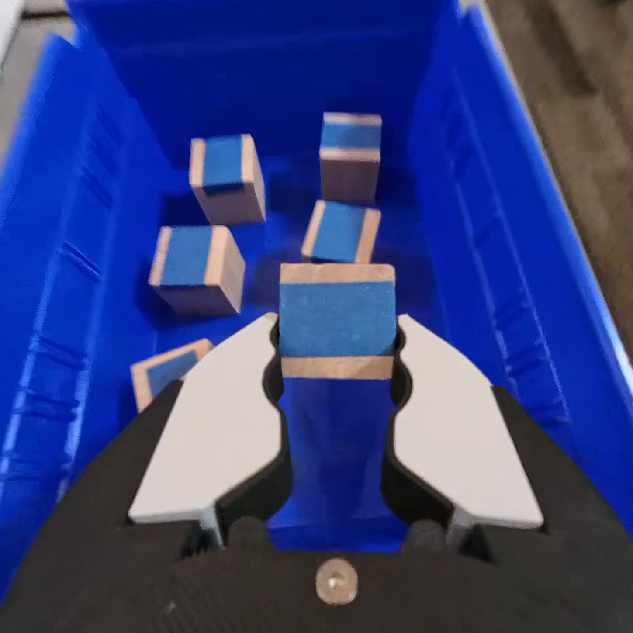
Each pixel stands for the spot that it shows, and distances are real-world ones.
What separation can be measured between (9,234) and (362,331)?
0.142m

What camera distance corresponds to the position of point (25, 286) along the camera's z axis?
0.491ft

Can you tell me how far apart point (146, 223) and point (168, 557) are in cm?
22.4

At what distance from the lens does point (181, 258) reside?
0.205 metres

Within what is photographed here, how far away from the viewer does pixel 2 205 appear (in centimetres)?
14.8

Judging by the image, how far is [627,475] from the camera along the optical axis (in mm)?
97

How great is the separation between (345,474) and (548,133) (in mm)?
1513

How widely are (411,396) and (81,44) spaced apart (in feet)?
0.827

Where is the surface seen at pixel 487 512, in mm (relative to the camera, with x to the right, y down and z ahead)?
(31, 36, 59)

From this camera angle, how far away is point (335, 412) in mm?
201

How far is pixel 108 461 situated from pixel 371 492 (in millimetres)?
146

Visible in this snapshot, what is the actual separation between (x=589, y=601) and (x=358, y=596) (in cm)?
3.5

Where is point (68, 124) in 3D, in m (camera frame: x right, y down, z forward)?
(-0.120, -0.092, 0.188)

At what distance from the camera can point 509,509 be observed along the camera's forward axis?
60mm

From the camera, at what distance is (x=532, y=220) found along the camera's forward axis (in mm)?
138

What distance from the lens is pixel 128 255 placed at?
0.215 metres

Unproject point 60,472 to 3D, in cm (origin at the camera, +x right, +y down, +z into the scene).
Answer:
(-10.4, 6.6, 14.8)

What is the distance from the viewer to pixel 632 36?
1.431 meters
